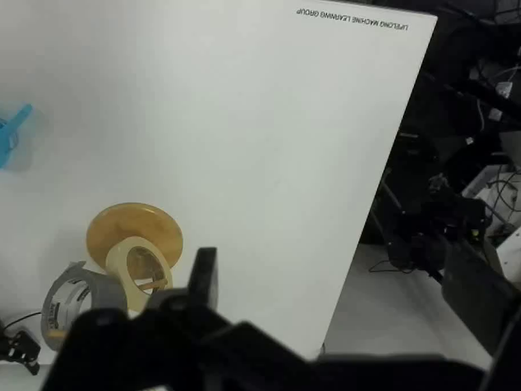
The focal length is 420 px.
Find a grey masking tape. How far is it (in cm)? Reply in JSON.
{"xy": [79, 282], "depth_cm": 55.4}
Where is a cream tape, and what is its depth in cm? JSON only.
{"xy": [135, 259], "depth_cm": 64.1}
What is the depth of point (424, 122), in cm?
123.2
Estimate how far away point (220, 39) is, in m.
0.566
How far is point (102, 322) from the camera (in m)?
0.105
